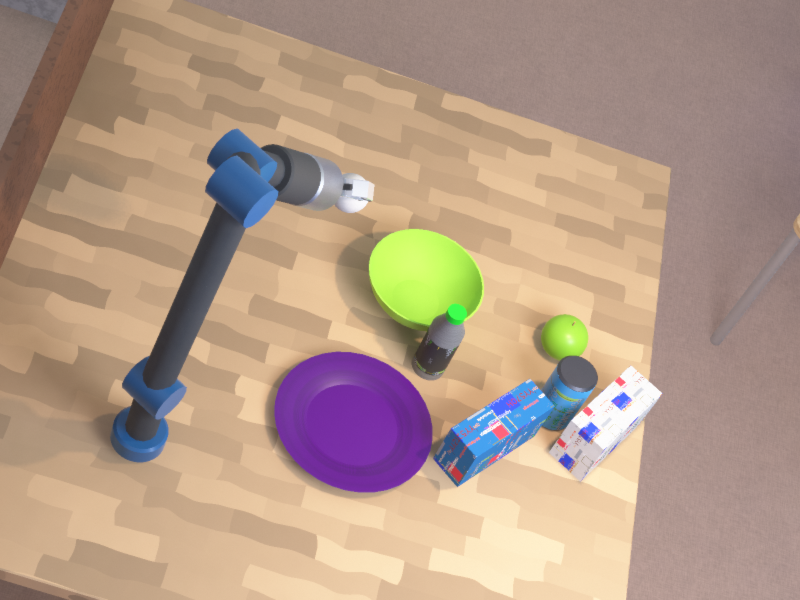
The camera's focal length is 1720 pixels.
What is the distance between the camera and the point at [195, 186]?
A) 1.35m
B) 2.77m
B

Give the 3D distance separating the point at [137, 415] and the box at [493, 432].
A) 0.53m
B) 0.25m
A

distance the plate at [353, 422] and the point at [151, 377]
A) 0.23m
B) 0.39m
B

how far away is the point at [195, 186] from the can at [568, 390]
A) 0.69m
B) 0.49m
A

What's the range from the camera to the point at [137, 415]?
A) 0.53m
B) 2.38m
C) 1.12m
B

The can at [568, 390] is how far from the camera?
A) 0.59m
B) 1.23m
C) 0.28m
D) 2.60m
D

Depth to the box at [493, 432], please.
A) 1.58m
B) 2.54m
B

